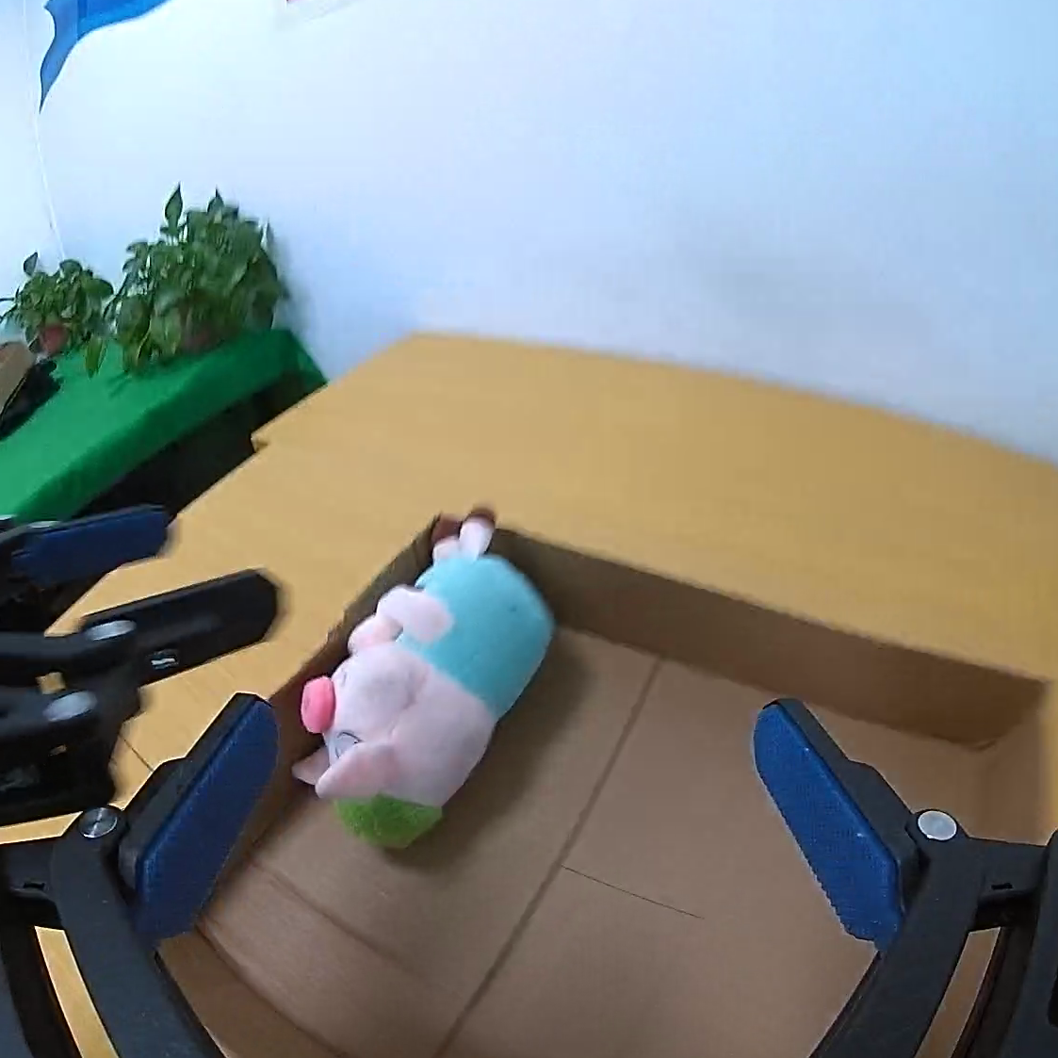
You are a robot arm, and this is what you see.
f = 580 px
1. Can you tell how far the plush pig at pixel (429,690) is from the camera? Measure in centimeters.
About 29.9 cm
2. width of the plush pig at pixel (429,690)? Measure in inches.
About 3.9 in
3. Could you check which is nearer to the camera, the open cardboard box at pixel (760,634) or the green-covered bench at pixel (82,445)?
The open cardboard box
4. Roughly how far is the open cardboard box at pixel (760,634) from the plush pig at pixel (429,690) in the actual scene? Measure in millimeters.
About 207 mm
